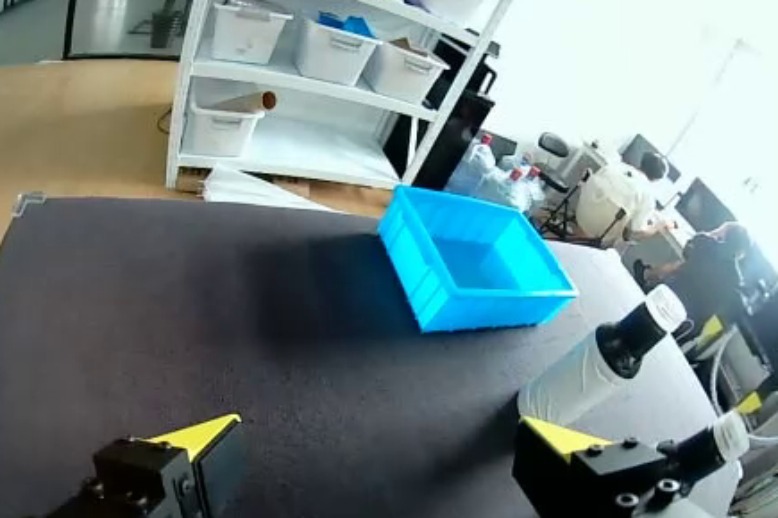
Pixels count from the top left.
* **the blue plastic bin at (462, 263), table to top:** 2.8 inches.
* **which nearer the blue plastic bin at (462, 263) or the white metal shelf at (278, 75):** The blue plastic bin.
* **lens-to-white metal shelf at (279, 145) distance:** 61.0 inches.
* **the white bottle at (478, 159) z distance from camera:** 72.3 inches.
